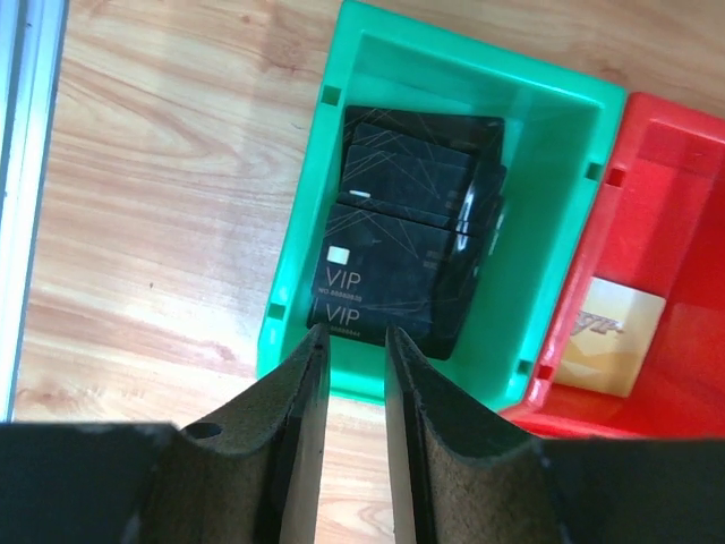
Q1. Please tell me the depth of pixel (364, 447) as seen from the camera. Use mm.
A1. 309

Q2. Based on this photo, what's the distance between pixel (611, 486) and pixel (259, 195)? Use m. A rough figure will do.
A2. 0.26

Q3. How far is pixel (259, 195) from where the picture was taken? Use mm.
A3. 270

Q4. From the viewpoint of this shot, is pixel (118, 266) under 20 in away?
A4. yes

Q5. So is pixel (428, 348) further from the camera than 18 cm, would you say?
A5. yes

